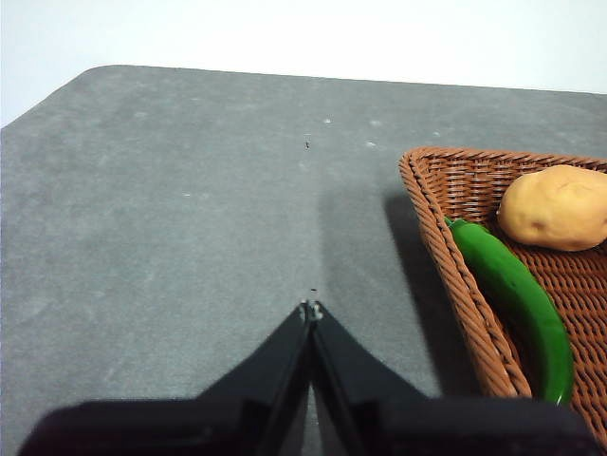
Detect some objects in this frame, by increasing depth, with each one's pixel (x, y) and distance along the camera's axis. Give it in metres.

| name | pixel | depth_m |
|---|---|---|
| green cucumber | [514, 294] | 0.259 |
| yellow potato | [560, 207] | 0.305 |
| brown wicker basket | [469, 184] | 0.371 |

